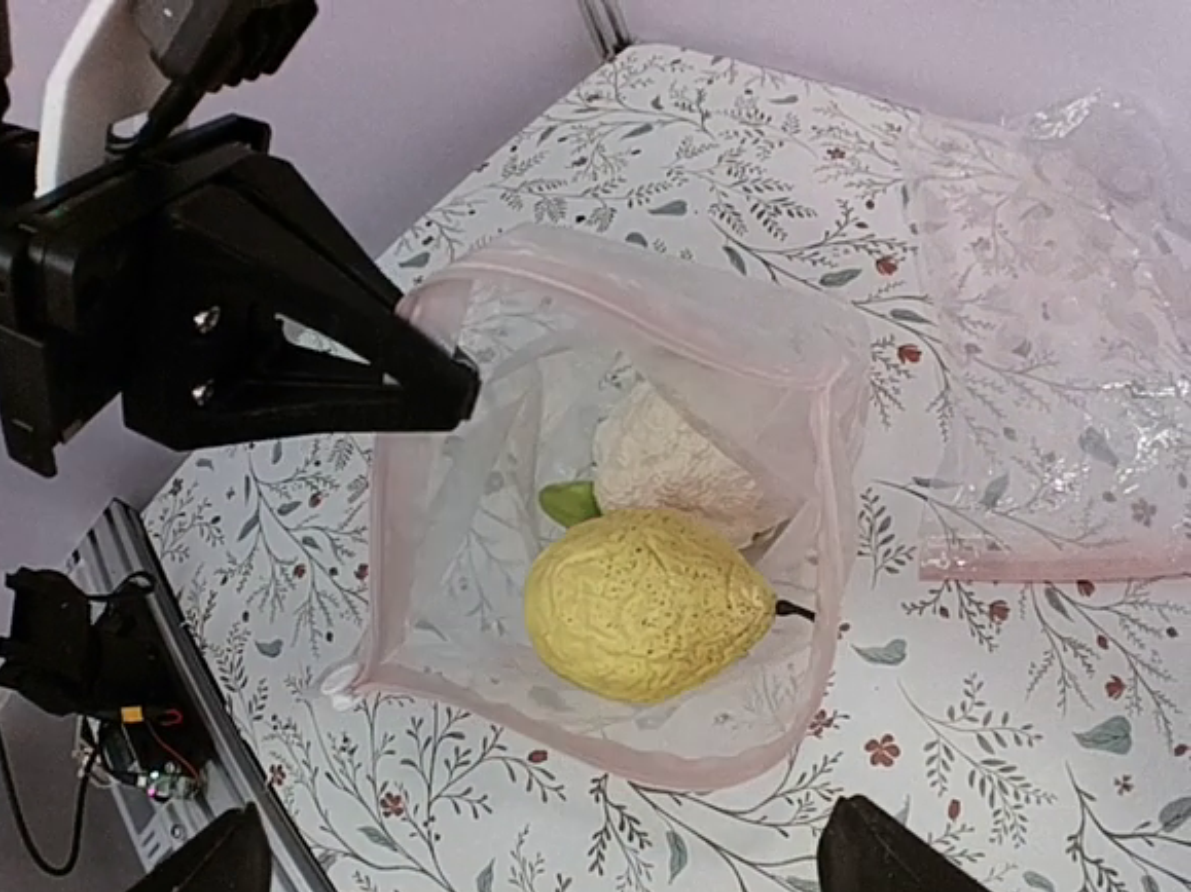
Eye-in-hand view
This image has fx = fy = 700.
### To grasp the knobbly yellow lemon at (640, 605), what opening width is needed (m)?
Edge to edge, the knobbly yellow lemon at (640, 605) spans 0.068 meters.

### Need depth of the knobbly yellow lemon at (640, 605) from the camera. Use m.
Along the camera's viewing axis, the knobbly yellow lemon at (640, 605) is 0.211 meters out.

